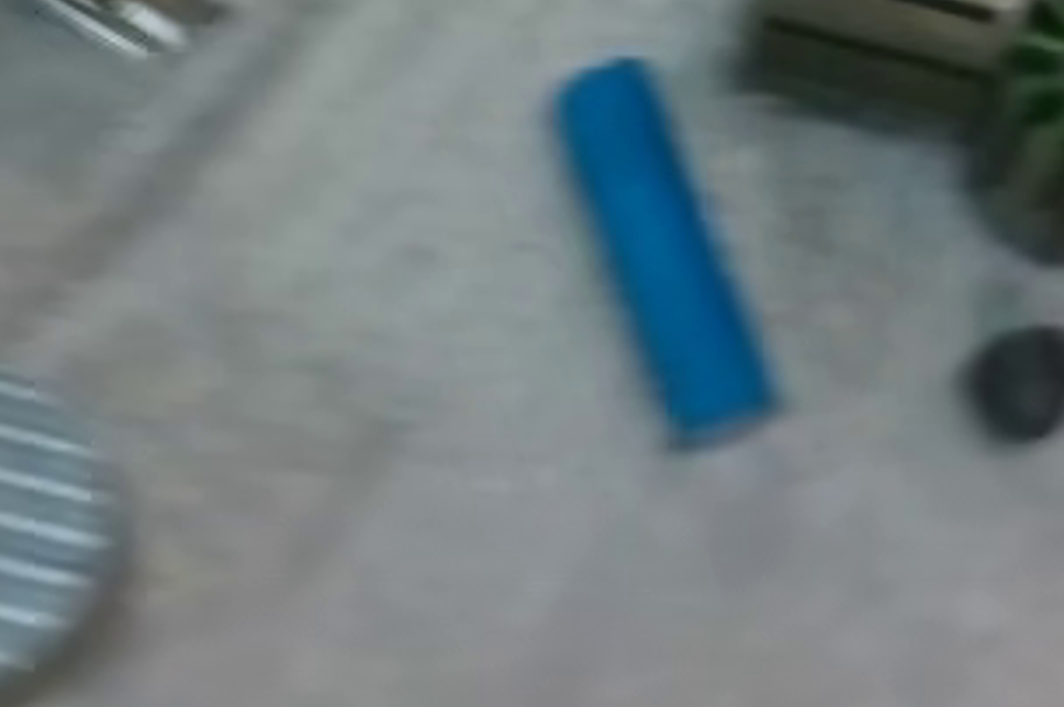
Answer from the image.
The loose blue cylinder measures 1.9 cm across.
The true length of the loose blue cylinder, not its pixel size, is 6.4 cm.
